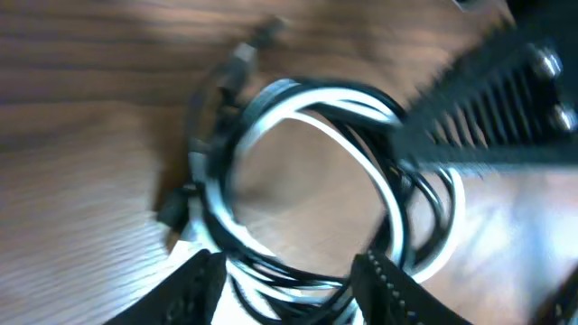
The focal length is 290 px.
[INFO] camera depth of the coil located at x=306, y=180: 20.9 cm
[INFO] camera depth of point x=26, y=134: 13.0 cm
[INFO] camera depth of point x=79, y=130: 14.0 cm
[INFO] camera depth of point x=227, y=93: 17.8 cm
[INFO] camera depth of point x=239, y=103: 18.2 cm
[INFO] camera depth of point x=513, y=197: 37.8 cm
